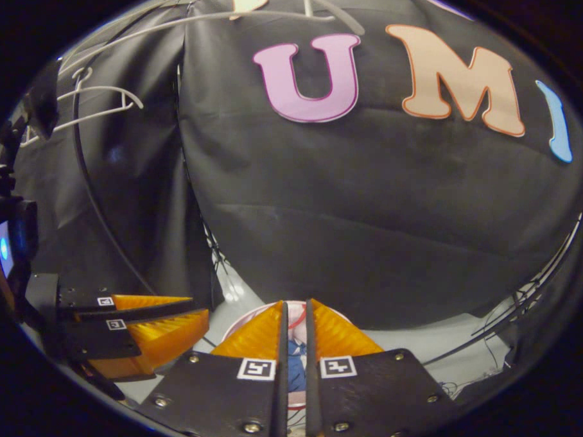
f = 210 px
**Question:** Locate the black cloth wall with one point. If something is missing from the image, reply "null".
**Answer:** x=370, y=221

